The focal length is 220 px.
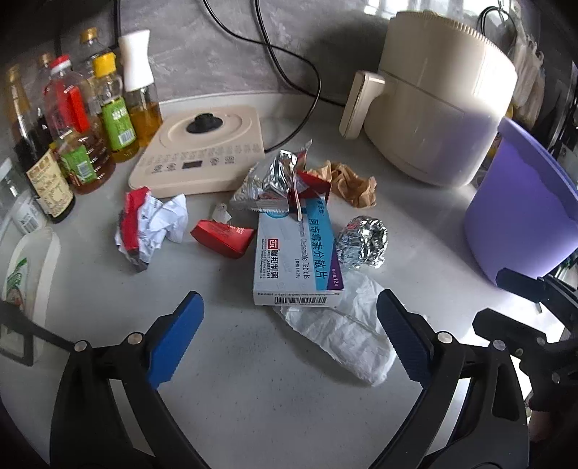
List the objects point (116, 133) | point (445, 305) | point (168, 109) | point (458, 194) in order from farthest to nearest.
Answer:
point (168, 109) > point (458, 194) > point (116, 133) > point (445, 305)

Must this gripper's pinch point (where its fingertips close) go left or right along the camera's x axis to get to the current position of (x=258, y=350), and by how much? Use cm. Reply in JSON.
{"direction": "left", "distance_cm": 2.2}

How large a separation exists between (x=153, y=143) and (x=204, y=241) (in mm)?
202

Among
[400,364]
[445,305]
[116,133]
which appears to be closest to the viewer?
[400,364]

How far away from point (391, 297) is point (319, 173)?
0.530 feet

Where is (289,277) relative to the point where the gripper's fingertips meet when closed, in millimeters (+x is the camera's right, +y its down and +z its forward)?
(1, -3, 21)

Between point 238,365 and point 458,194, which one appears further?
point 458,194

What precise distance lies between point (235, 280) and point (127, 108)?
325mm

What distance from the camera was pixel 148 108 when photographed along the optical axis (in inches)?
10.64

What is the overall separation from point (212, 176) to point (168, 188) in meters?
0.051

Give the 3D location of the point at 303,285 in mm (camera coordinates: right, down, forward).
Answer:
(10, 36, 149)

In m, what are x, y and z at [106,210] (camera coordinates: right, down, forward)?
(-0.233, -0.027, 0.213)

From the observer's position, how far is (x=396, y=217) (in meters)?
0.242

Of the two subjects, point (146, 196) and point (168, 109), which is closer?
point (146, 196)

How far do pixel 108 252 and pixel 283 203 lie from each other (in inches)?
7.66

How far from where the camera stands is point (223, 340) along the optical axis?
14.6 centimetres

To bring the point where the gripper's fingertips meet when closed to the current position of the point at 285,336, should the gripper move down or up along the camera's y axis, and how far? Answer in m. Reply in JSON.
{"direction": "down", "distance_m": 0.044}

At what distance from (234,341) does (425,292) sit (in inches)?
7.04

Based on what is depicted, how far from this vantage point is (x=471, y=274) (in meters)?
0.197

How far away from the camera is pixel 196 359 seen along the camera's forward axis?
133 mm

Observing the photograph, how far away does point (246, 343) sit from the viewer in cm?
14.6

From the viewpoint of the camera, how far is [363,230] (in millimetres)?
176

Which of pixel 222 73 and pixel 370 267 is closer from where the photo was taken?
pixel 370 267

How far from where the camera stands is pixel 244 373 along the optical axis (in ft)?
0.434

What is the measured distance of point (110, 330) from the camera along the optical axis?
0.131 metres

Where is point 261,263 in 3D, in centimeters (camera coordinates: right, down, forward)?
(-2.0, 2.3, 15.8)

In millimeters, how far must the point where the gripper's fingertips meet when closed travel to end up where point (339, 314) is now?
55
